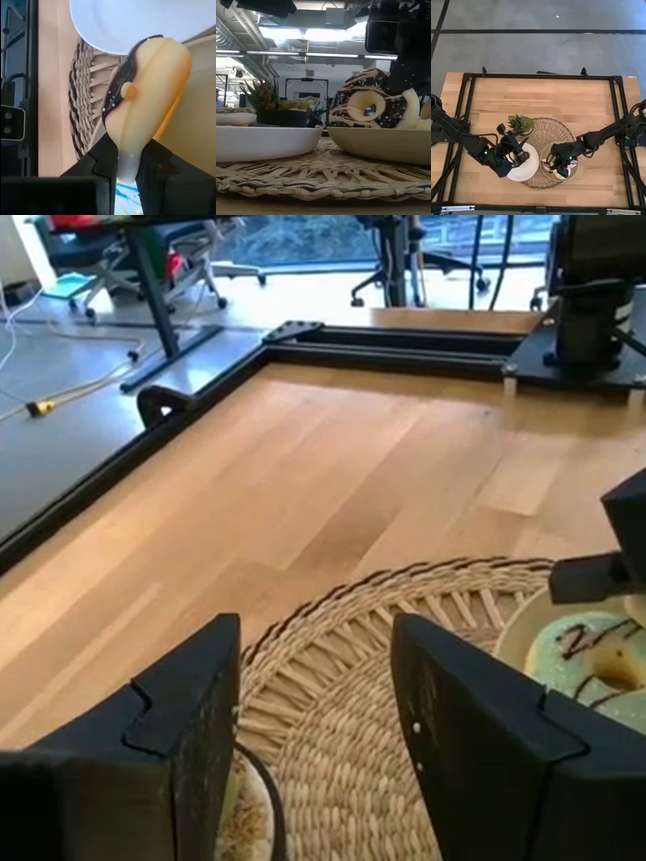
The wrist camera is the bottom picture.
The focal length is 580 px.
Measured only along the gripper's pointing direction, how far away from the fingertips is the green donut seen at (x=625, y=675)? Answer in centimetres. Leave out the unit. 14.8
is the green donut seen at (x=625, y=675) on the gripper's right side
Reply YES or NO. YES
